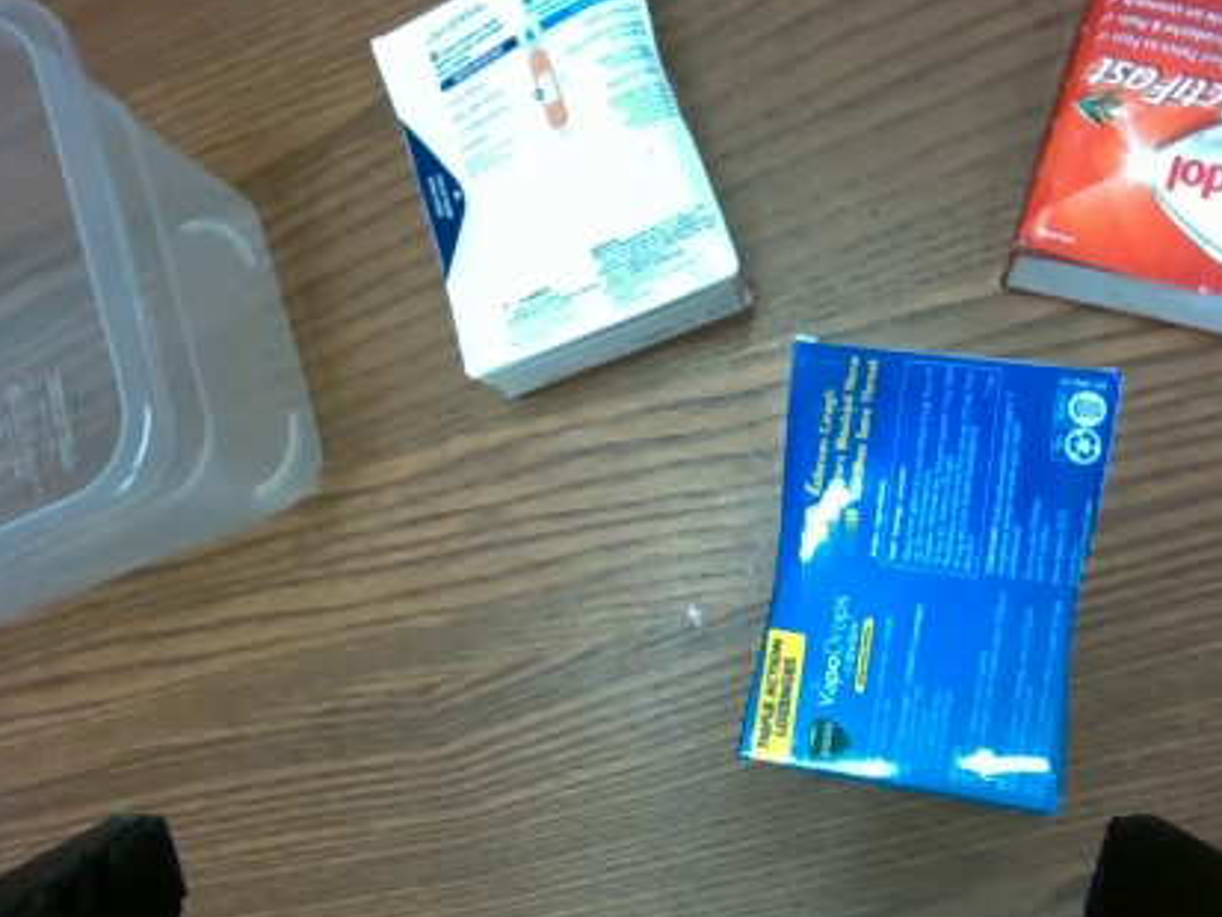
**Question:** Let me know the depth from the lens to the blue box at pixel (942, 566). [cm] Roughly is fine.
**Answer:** ~24 cm.

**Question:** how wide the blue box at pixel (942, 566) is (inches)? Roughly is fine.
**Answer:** ~3 in.

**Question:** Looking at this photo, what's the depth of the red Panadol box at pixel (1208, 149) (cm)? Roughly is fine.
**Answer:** ~23 cm.

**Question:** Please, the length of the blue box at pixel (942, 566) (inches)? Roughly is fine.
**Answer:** ~4 in.

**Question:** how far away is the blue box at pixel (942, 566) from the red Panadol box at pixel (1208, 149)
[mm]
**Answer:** ~121 mm.

